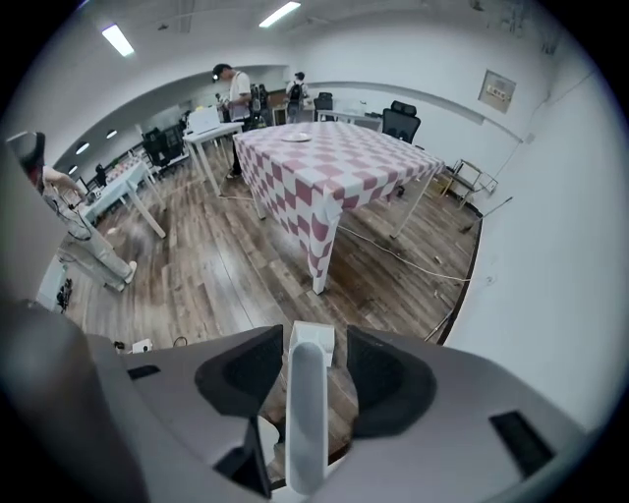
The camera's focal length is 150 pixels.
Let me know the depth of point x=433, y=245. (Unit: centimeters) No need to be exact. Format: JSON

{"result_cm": 124}

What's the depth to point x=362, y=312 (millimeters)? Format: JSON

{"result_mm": 883}

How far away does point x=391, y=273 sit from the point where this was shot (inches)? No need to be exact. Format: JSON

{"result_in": 41}

